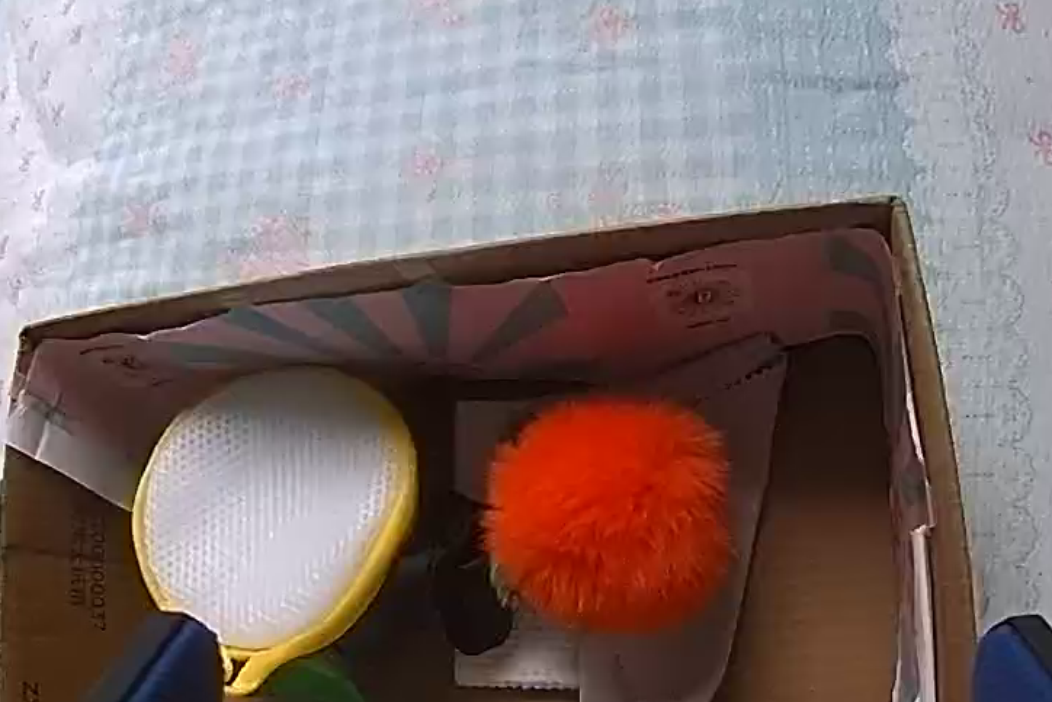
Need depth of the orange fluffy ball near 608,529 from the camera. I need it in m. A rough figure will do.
Close to 0.24 m.

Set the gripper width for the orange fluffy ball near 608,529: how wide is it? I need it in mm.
Something like 71 mm.

